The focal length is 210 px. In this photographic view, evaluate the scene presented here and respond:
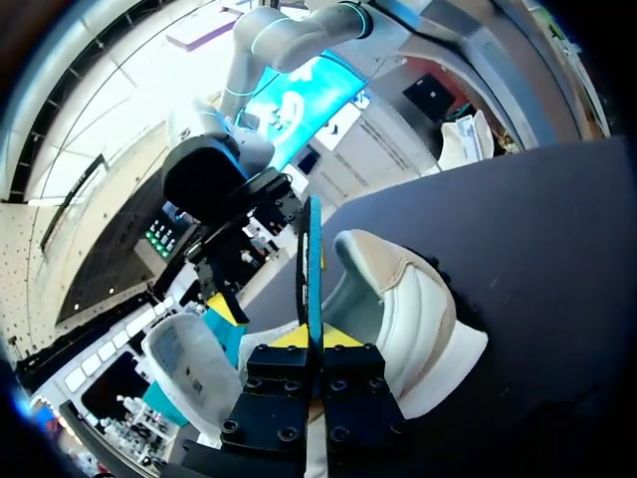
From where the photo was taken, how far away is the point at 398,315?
89 millimetres

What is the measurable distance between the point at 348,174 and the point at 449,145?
3625mm

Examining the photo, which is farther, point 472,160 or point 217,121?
point 472,160

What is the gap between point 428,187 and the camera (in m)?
0.38

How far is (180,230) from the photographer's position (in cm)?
571.2

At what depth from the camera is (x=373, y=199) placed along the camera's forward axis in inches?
25.14

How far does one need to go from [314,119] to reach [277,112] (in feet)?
0.93

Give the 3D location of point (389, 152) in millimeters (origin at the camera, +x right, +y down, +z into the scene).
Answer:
(1335, -1665, 3438)

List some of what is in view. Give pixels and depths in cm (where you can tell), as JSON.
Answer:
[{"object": "shoe", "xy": [408, 309], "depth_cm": 9.0}, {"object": "insole", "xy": [314, 261]}]

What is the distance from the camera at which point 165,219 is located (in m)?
5.47

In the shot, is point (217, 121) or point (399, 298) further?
point (217, 121)

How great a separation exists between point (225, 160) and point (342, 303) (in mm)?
152

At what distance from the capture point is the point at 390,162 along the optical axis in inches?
142.66

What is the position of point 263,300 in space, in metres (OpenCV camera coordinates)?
(-0.210, 0.221, 0.790)

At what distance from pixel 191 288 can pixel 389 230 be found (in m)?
7.26

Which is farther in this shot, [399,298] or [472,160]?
[472,160]

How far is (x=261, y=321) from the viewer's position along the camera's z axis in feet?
1.94

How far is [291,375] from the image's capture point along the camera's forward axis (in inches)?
2.78
